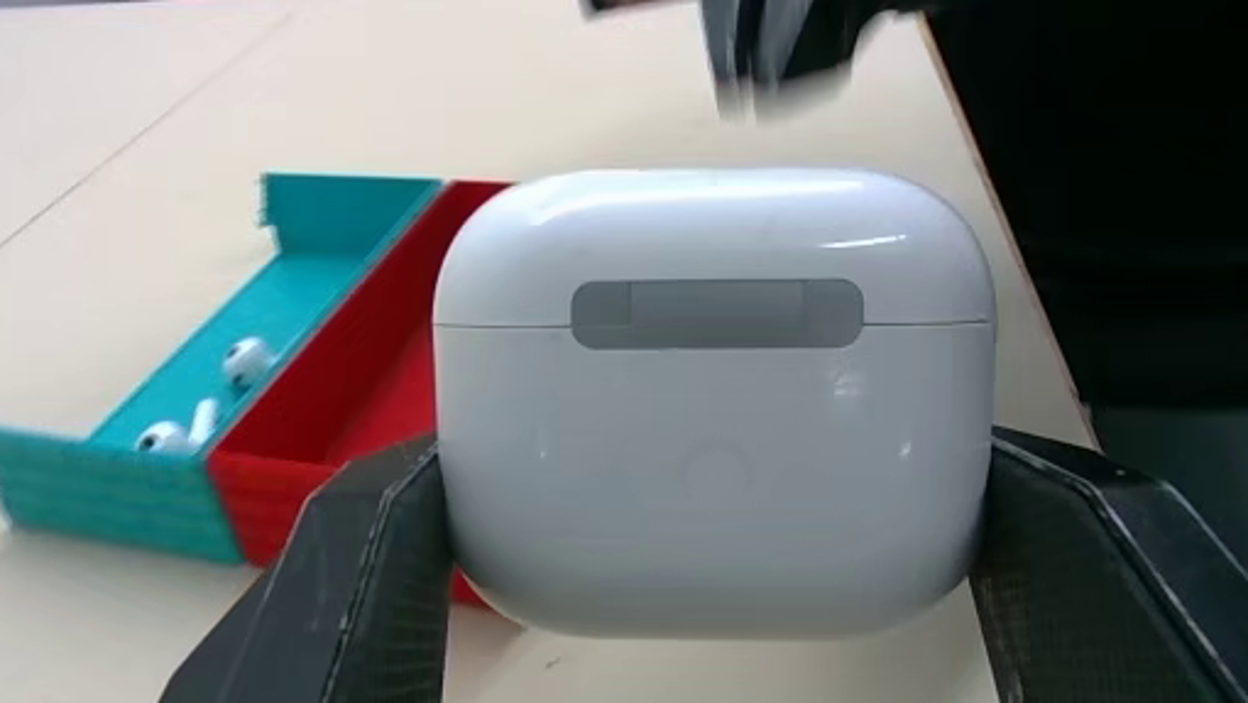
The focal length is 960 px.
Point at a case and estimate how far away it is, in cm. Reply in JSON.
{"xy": [713, 395], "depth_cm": 8.6}
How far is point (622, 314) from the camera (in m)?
0.086
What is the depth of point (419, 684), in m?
0.079
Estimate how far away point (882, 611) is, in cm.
8.8
